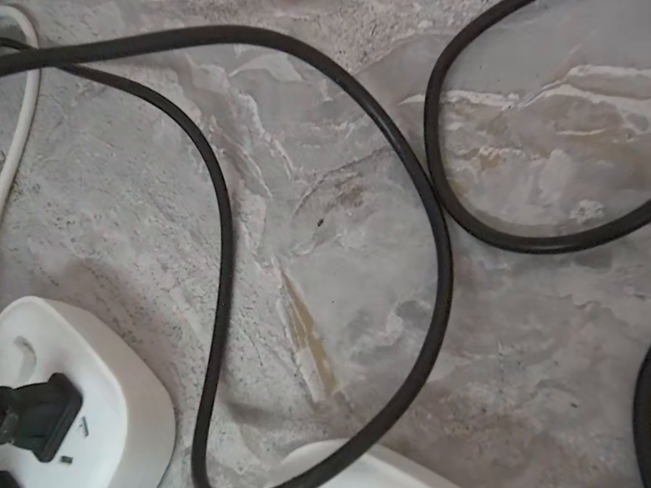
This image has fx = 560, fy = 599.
Depth reading at the surface at (564, 131)? Report lengths in mm. Number only. Answer: 187
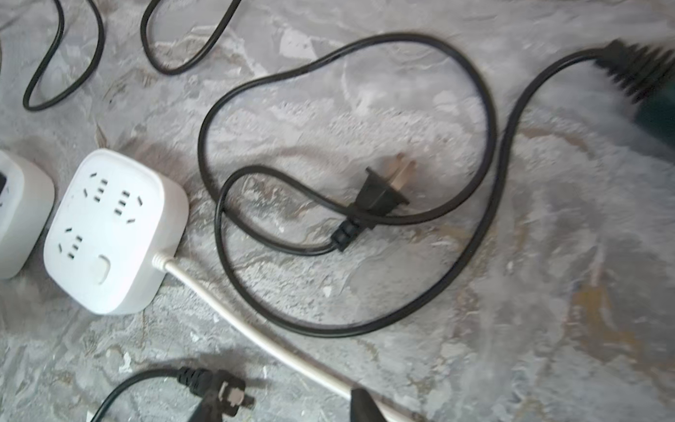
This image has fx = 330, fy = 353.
Depth reading at the surface at (486, 128)? Report lengths in mm. Number only. Answer: 192
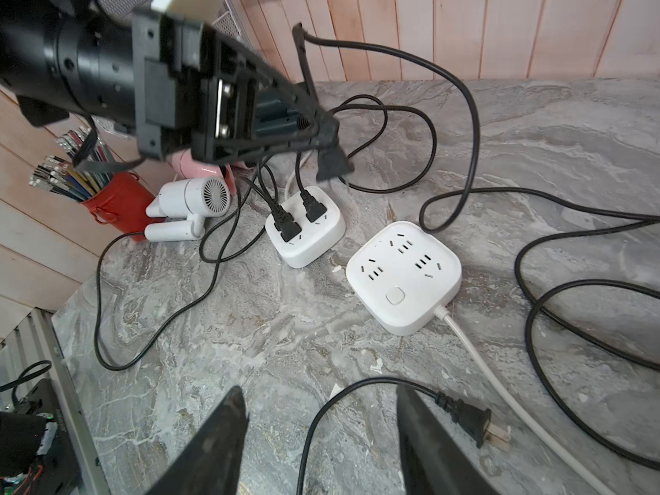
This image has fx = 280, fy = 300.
Depth reading at the surface at (548, 293)? Report lengths in mm. Number only. Answer: 252
